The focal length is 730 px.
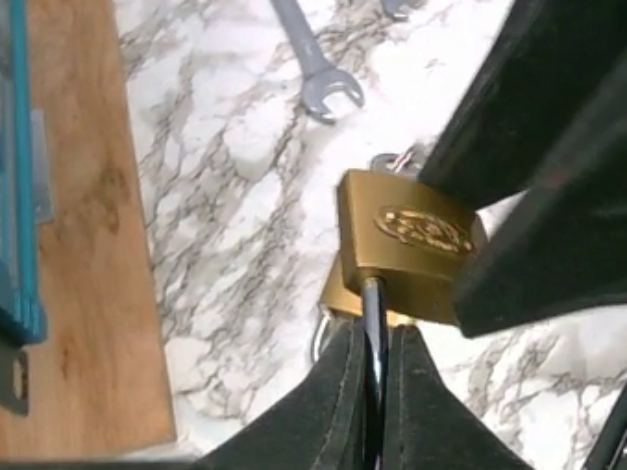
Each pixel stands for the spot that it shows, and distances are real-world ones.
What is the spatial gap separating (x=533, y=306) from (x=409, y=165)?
42.3 cm

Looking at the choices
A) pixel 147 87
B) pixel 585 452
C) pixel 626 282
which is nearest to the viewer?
pixel 626 282

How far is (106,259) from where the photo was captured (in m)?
0.518

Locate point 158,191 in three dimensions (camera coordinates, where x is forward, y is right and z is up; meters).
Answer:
(0.557, -0.113, 0.032)

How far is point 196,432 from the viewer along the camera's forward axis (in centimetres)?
47.2

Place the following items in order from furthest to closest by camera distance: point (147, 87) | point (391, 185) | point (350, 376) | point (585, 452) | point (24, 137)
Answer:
point (147, 87)
point (585, 452)
point (24, 137)
point (391, 185)
point (350, 376)

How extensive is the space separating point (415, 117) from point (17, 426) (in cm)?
35.4

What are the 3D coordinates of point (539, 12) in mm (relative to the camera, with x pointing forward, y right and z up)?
(141, 45, 45)

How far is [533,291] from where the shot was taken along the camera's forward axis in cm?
13.8

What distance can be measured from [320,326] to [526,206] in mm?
379

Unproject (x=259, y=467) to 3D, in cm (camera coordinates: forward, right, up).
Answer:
(7.9, -0.6, -2.5)

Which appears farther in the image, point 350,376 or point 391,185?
point 391,185

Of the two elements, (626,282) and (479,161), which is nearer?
(626,282)

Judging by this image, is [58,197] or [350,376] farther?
[58,197]

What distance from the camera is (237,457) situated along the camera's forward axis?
0.268ft

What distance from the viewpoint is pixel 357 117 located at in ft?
1.907

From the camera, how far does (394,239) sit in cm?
15.2

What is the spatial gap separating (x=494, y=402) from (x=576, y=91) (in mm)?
353

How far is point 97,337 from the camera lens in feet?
1.614

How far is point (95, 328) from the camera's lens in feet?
1.626

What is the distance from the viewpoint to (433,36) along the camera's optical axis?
617mm

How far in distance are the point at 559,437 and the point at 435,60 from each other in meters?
0.323
